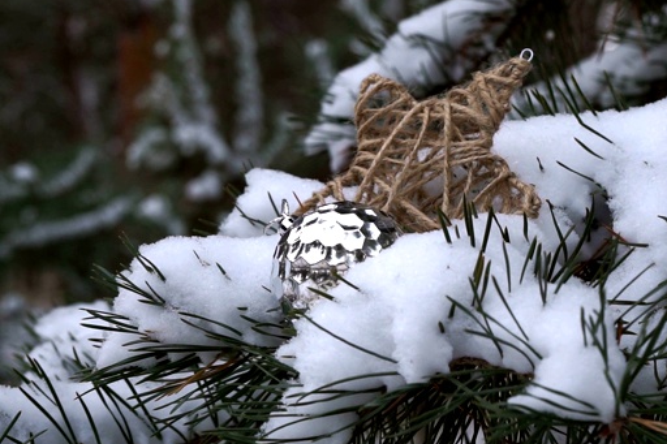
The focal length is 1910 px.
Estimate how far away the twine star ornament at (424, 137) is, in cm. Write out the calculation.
Edge pixels: (298, 210), (522, 179)
Actual span ≈ 9.7 cm
Apparent span = √((522 - 298)² + (210 - 179)²) = 226 px
Distance = focal length × actual span / apparent span = 1910 × 9.7 / 226 = 82.0 cm
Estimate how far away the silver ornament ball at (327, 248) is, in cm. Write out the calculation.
Edge pixels: (268, 226), (399, 227)
Actual span ≈ 5.4 cm
Apparent span = √((399 - 268)² + (227 - 226)²) = 131 px
Distance = focal length × actual span / apparent span = 1910 × 5.4 / 131 = 78.7 cm
